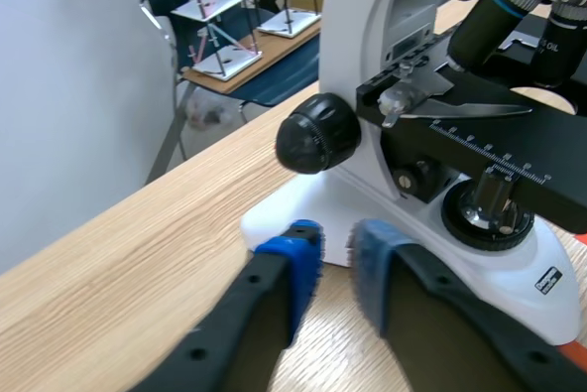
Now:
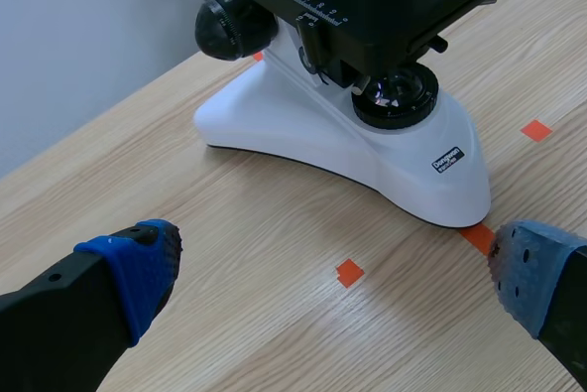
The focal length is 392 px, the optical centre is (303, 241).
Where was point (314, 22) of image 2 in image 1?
[511, 176]
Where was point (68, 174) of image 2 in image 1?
[75, 282]
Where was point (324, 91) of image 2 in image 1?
[406, 206]
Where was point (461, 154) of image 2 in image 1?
[559, 274]
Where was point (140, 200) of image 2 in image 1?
[176, 317]
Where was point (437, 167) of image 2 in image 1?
[541, 288]
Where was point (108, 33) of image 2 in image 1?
[69, 106]
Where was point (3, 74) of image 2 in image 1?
out of view
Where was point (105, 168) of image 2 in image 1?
[123, 275]
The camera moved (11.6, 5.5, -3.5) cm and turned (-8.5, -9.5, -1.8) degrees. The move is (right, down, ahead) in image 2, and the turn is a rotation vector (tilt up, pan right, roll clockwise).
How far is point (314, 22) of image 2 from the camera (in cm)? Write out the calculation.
In image 1: (511, 176)
Lens distortion: small
Without the rotation = (511, 176) rotated by (8.5, 9.5, 1.8) degrees = (617, 112)
Parallax in x = 617 - 314 = 303 px
Pixels from centre = 617 - 303 = 314 px
Depth = (focal length × move right - pixels from centre × move ahead) / parallax = (392 × 11.6 - 314 × (-3.5)) / 303 = (4547.2 - (-1099)) / 303 = 5646.2 / 303 = 18.6 cm
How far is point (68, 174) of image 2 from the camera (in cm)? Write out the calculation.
In image 1: (75, 282)
Lens distortion: small
Without the rotation = (75, 282) rotated by (8.5, 9.5, 1.8) degrees = (155, 217)
Parallax in x = 155 - 68 = 87 px
Pixels from centre = 155 - 303 = -148 px
Depth = (focal length × move right - pixels from centre × move ahead) / parallax = (392 × 11.6 - (-148) × (-3.5)) / 87 = (4547.2 - 518) / 87 = 4029.2 / 87 = 46.3 cm
